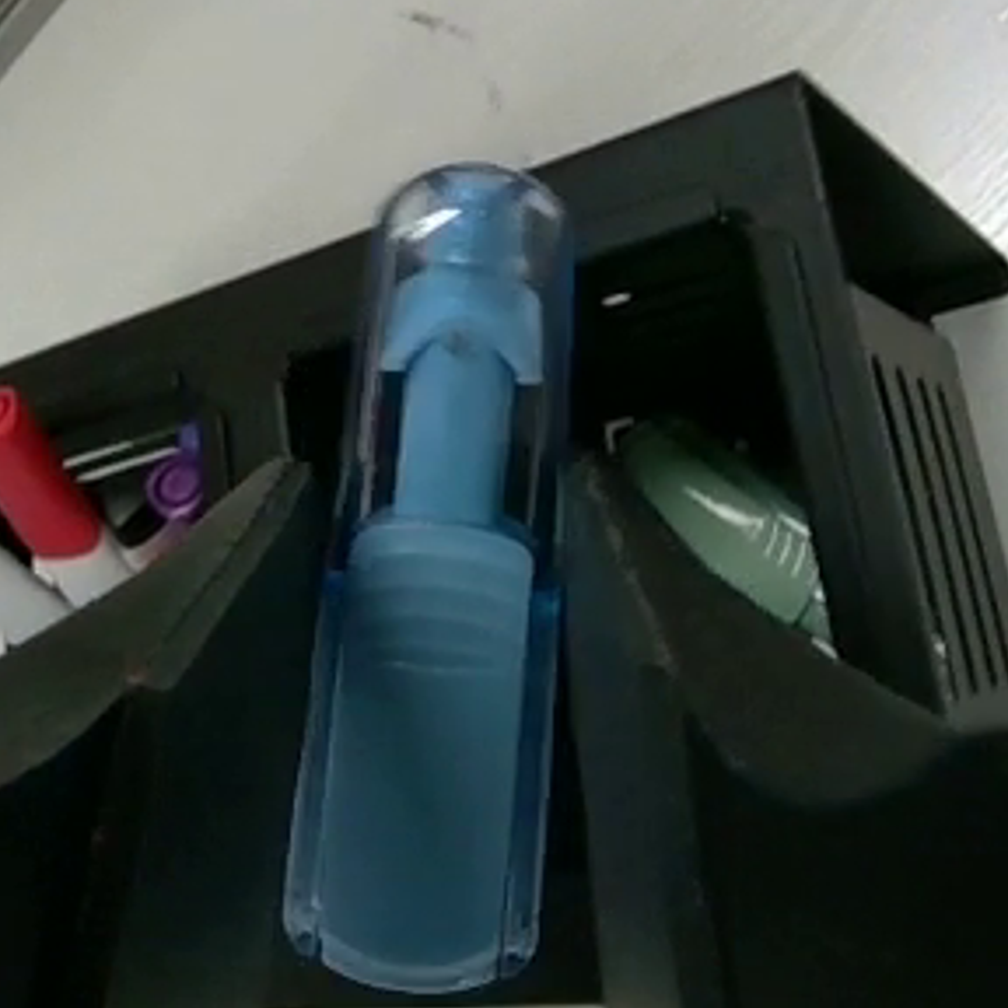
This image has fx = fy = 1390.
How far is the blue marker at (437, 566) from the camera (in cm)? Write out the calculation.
Physical size ~ 8.0 cm
Edge pixels: (404, 992), (470, 165)
Apparent size = sqrt((470 - 404)**2 + (992 - 165)**2) = 830 px
Distance = focal length * physical size / apparent size = 1390 * 8.0 / 830 = 13.4 cm
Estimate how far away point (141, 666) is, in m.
0.088
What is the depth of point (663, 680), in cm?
8.5
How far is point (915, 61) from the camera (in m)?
0.300
